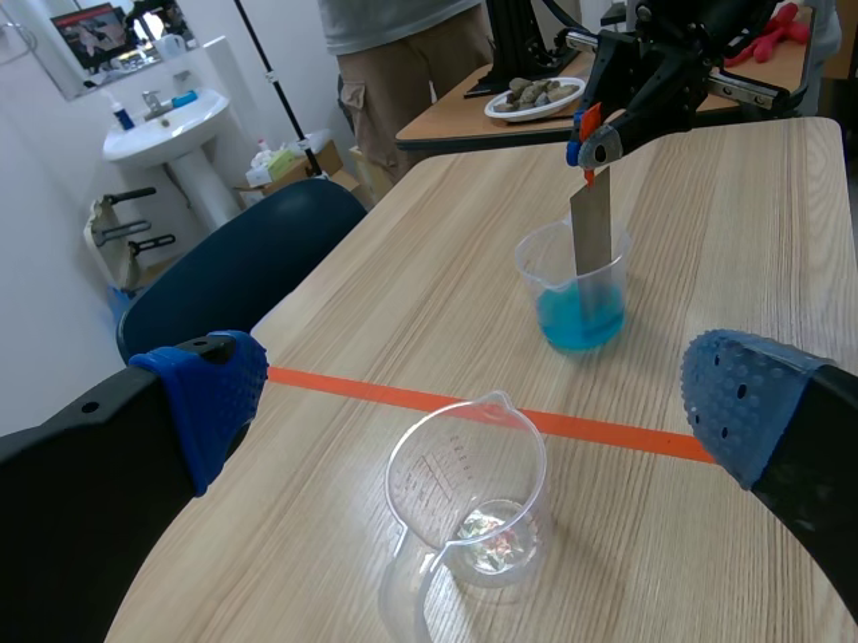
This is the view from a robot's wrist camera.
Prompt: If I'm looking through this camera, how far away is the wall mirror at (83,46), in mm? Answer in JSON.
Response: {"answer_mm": 2136}

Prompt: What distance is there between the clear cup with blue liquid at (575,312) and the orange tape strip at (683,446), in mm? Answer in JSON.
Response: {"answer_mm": 129}

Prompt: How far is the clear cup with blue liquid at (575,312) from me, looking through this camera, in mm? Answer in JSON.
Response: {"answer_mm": 428}

